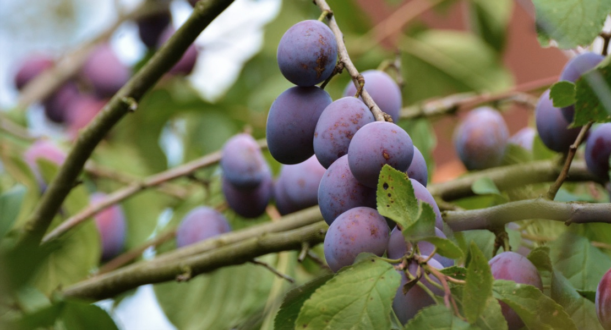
<question>Measure the serrated leaf at 533,306 to the thin twig at 568,162, straight line.
A: 9 cm
B: 6 cm</question>
<answer>A</answer>
<question>Where along the depth axis is the point at 595,12, counting from the camera?
A: 23 cm
B: 11 cm
C: 51 cm
D: 5 cm</question>
<answer>C</answer>
<question>I want to know how far the point at 582,105 is from the point at 595,12.
A: 20 cm
B: 5 cm
C: 10 cm</question>
<answer>B</answer>
<question>The serrated leaf at 533,306 is how far from the camera?
A: 47 cm
B: 81 cm</question>
<answer>A</answer>
<question>Need depth of the thin twig at 568,162 from the camera.
A: 82 cm
B: 52 cm
C: 128 cm
D: 33 cm</question>
<answer>B</answer>
<question>What depth does the camera see the point at 582,105 at?
A: 29 cm
B: 50 cm
C: 88 cm</question>
<answer>B</answer>
<question>What's the camera depth reading for the point at 386,196?
A: 45 cm
B: 21 cm</question>
<answer>A</answer>
<question>Range to the point at 356,150?
A: 13 cm
B: 47 cm
C: 24 cm</question>
<answer>B</answer>
